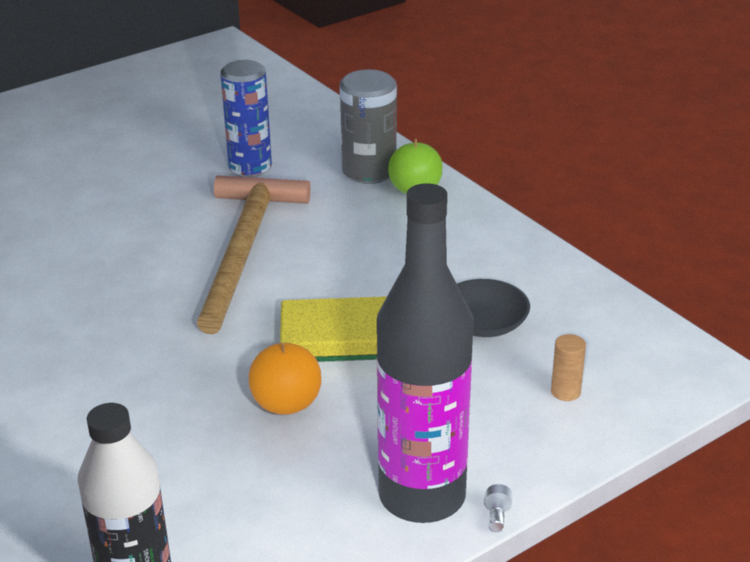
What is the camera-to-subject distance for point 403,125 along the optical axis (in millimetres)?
3332

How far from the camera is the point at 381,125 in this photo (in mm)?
1487

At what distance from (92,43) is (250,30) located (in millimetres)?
2086

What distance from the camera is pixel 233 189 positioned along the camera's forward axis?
1489 mm

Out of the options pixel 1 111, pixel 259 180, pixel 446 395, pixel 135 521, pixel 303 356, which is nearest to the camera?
pixel 135 521

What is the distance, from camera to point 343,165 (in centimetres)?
153.5

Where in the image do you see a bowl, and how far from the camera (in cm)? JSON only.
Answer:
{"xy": [494, 306], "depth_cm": 132.0}

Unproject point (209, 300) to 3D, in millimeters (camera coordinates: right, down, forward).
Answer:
(-168, 20, 1299)

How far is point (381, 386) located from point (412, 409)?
32 millimetres

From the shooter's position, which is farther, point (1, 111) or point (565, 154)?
point (565, 154)

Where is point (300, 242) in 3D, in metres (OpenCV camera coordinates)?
(-0.083, -0.043, 1.429)

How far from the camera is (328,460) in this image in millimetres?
1140

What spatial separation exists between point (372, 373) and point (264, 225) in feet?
0.964

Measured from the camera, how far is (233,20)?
1.906 meters

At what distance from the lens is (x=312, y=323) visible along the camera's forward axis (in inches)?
49.84

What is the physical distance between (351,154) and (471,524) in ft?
1.879

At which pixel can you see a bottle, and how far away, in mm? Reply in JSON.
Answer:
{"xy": [424, 373], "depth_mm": 983}

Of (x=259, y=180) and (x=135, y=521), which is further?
(x=259, y=180)

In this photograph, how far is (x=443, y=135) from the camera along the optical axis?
3.288m
